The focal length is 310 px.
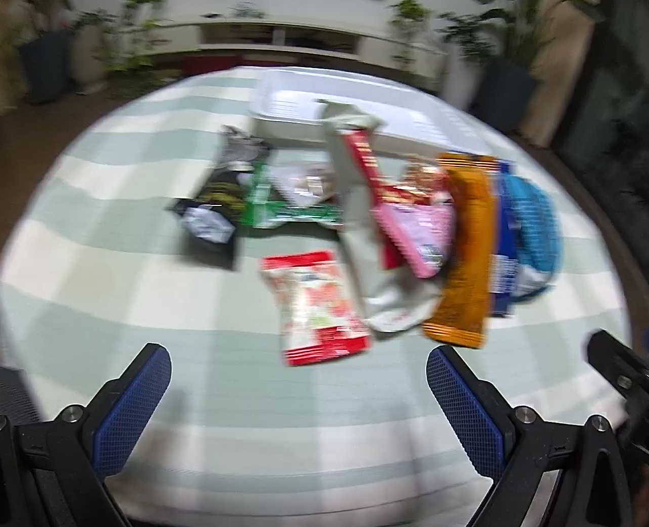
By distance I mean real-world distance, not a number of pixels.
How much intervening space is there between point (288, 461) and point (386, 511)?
54 mm

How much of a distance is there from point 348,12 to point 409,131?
1.91 meters

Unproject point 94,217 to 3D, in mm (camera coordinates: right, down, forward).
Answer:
(-176, -35, 191)

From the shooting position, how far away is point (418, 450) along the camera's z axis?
5.23 inches

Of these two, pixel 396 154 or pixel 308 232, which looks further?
pixel 396 154

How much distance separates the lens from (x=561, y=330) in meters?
0.21

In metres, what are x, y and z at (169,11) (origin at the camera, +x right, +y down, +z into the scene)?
(-0.980, -1.680, 1.357)

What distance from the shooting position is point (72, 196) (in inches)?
7.47

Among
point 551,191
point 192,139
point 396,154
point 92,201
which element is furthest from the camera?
point 551,191

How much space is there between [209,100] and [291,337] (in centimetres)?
33.8

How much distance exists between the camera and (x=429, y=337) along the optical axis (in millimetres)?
182

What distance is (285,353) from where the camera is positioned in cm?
15.9

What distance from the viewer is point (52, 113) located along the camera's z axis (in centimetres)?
123.5

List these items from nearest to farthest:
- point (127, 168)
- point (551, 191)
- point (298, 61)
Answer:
point (127, 168)
point (551, 191)
point (298, 61)

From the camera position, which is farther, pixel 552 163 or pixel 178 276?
pixel 552 163

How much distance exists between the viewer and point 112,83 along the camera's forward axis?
57.47 inches

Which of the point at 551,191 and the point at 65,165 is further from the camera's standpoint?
the point at 551,191

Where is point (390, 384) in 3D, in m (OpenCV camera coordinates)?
(0.037, 0.066, 0.158)

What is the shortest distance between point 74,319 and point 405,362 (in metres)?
0.20

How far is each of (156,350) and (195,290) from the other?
0.276 ft

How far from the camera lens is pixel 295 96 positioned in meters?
0.40

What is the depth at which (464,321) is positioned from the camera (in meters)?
0.18

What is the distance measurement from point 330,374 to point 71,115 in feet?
6.68
